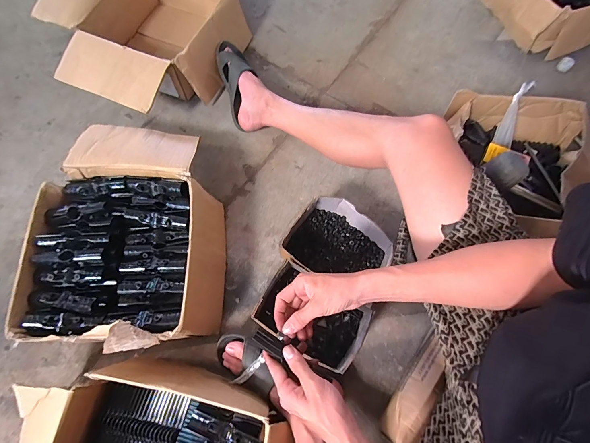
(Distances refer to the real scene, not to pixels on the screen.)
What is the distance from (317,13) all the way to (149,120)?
62.1 cm

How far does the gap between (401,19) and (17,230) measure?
120.8 centimetres

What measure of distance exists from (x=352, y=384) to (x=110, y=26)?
1092mm

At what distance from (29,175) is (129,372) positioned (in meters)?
0.593

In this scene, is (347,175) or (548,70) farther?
(548,70)

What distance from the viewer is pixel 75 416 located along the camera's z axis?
497 mm

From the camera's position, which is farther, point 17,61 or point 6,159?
point 17,61

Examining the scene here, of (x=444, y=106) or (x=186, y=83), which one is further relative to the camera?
(x=444, y=106)

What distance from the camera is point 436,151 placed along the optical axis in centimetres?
51.4

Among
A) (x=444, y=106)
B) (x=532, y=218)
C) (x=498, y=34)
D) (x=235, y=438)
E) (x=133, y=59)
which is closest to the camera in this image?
(x=235, y=438)

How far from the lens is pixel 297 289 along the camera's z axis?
1.508ft

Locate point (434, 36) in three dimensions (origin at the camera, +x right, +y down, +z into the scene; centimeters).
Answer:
(44.1, -58.3, 97.6)

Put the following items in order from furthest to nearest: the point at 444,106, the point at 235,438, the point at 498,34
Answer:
the point at 498,34 → the point at 444,106 → the point at 235,438

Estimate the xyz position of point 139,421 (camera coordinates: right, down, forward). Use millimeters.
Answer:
(-271, 349, 540)

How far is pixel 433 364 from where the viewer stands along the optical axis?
1.748 ft

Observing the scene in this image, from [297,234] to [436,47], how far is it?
2.530 ft

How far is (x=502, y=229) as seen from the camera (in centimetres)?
45.9

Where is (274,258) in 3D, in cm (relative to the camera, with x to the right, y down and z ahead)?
(-4.7, 8.5, 70.7)

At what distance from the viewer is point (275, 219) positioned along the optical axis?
74.3cm

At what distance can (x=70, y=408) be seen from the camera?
487mm

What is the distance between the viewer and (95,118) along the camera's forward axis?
2.744 feet

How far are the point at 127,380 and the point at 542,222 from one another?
80.4 centimetres

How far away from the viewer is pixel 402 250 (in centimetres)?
54.9
